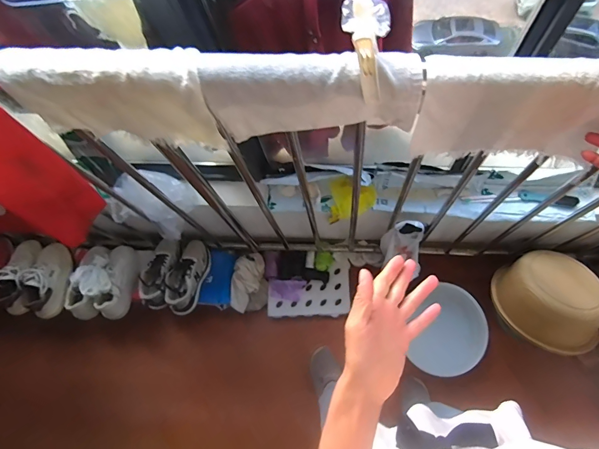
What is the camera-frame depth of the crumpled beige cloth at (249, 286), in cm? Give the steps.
Opposite edges: (249, 253), (249, 311)
Physical span across the line of sight ~ 23.3 cm
Apparent span = 311 - 253 = 58 px
Focal length ~ 360 px
Depth = focal length * physical span / apparent span = 360 * 23.3 / 58 = 144.6 cm
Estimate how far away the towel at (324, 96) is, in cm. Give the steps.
Opposite edges: (203, 94), (423, 92)
Physical span across the line of sight ~ 35.5 cm
Apparent span = sqrt((423 - 203)**2 + (94 - 92)**2) = 220 px
Depth = focal length * physical span / apparent span = 360 * 35.5 / 220 = 58.1 cm
